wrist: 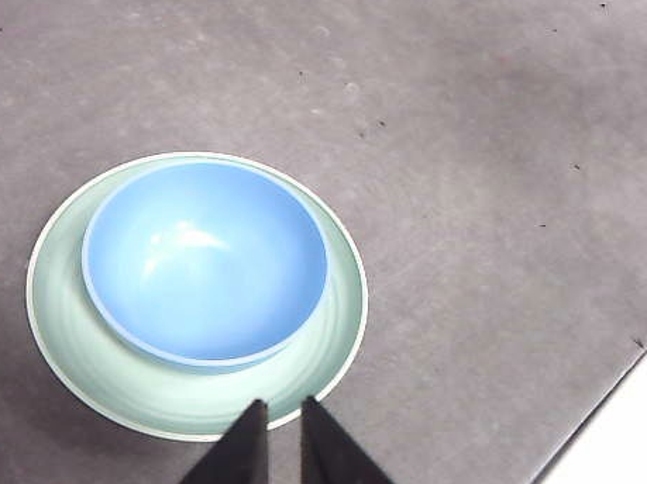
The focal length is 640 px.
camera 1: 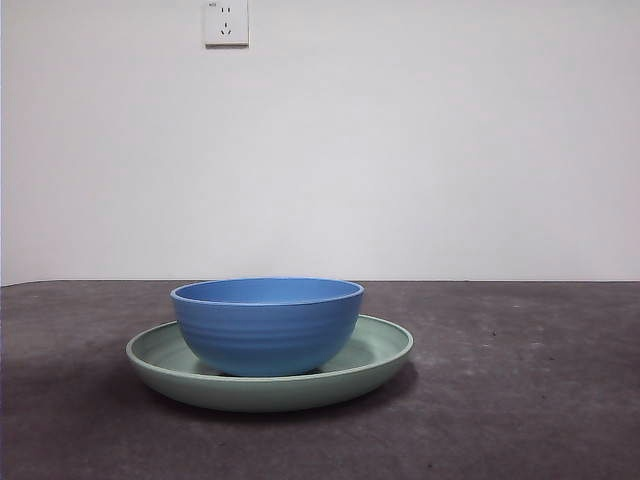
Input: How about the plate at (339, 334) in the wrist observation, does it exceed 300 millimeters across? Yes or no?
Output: no
